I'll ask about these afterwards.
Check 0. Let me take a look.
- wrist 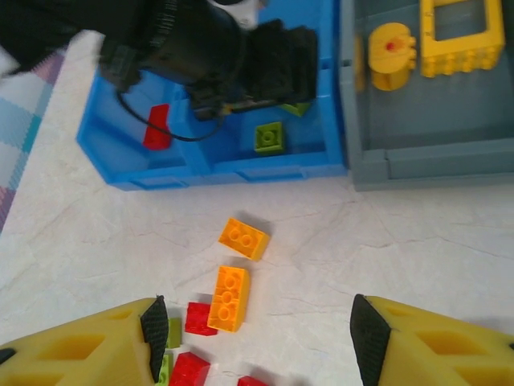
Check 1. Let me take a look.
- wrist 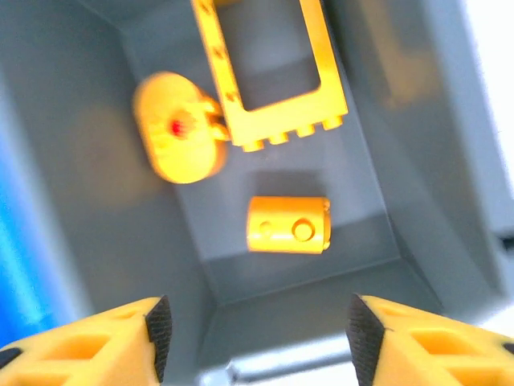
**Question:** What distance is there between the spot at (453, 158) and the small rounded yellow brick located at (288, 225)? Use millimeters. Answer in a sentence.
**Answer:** The direct distance between the spot at (453, 158) and the small rounded yellow brick located at (288, 225) works out to 99 mm.

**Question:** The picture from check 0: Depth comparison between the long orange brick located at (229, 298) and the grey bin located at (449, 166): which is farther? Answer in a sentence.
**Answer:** From the camera's viewpoint, the farther of the long orange brick located at (229, 298) and the grey bin located at (449, 166) is the long orange brick.

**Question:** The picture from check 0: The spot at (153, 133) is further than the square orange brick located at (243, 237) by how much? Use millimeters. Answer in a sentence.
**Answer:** Along the optical axis, the spot at (153, 133) lies beyond the square orange brick located at (243, 237) by 107 mm.

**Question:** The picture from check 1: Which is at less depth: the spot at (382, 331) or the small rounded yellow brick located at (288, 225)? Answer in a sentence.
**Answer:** Measured from the camera, the closer of the spot at (382, 331) and the small rounded yellow brick located at (288, 225) is the spot at (382, 331).

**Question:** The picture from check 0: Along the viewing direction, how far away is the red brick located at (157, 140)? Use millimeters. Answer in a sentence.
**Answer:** Relative to the camera, the red brick located at (157, 140) sits at a depth of 446 mm.

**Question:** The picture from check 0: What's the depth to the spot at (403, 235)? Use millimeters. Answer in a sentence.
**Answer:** The camera's distance to the spot at (403, 235) comes out to 296 mm.

